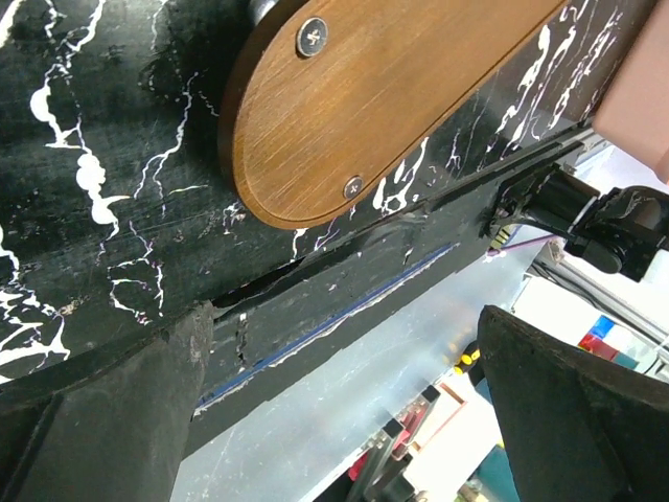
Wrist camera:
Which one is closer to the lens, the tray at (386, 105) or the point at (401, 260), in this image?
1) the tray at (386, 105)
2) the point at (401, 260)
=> 1)
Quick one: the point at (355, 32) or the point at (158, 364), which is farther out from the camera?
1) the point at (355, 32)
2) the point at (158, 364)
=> 1)
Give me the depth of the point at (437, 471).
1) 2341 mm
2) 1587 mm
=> 1)
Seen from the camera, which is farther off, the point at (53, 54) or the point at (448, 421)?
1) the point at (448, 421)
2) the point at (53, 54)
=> 1)
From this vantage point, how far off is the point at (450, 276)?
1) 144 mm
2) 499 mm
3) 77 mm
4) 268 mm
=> 2)
